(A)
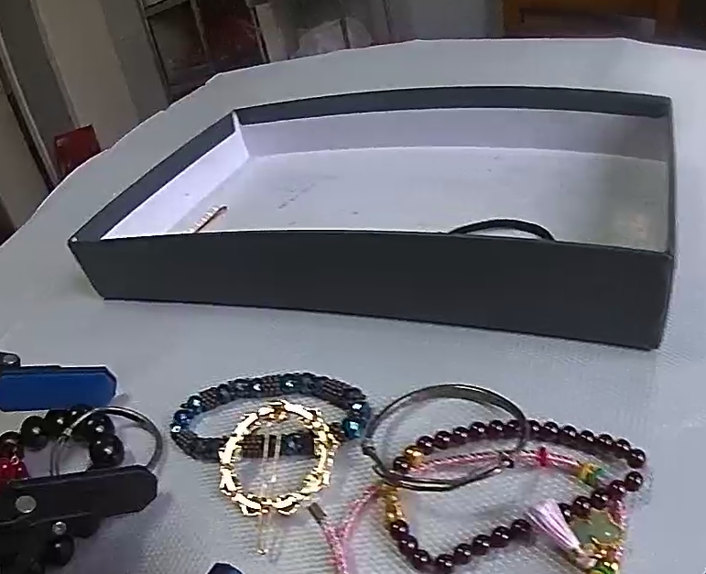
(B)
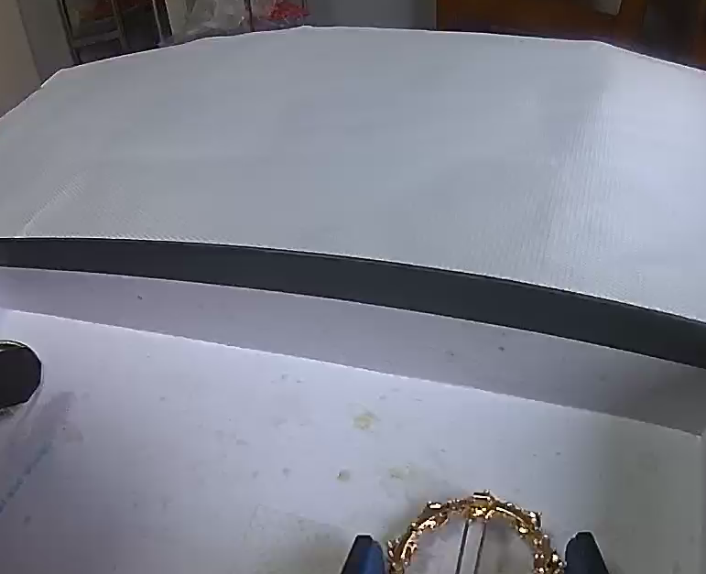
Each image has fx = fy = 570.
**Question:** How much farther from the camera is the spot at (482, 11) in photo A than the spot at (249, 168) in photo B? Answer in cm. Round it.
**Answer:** 99cm

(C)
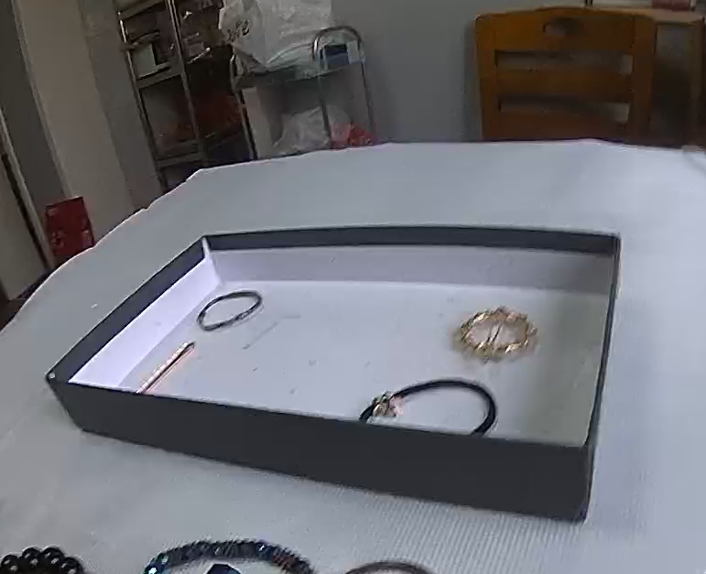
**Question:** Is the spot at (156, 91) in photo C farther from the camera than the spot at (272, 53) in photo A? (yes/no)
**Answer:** yes

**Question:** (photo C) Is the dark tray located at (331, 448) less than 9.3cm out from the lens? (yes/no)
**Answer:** no

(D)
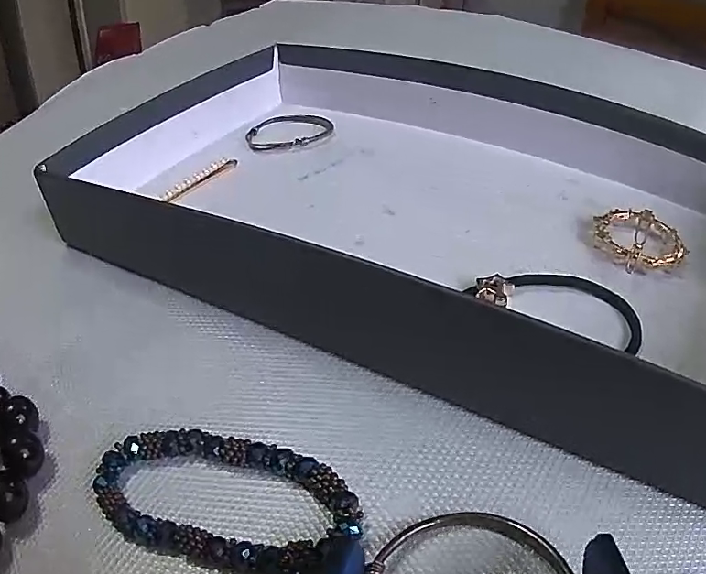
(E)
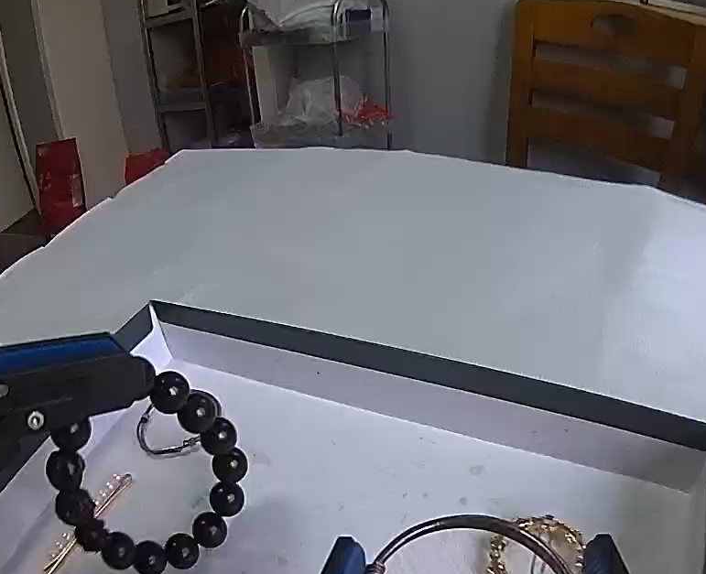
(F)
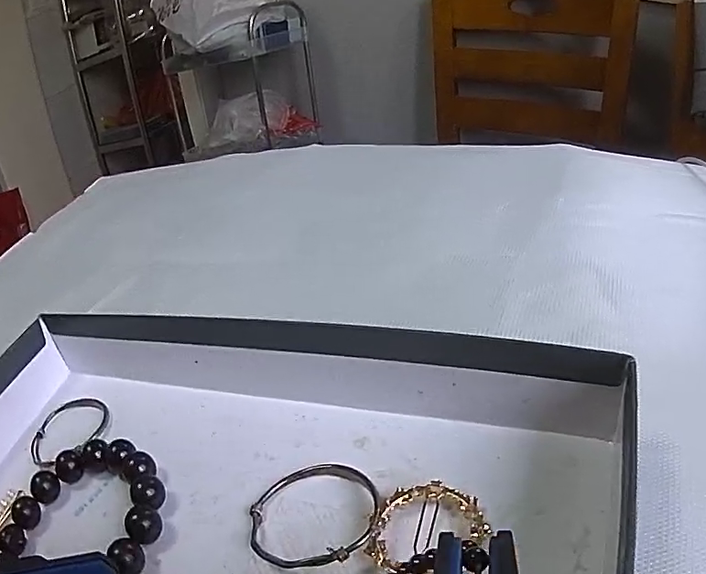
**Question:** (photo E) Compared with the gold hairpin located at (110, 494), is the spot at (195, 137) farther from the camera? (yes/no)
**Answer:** yes

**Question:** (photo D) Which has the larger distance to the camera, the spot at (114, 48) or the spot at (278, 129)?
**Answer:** the spot at (114, 48)

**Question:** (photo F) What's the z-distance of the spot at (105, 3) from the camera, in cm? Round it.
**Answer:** approx. 207cm

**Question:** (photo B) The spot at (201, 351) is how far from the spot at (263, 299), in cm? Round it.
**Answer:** approx. 4cm

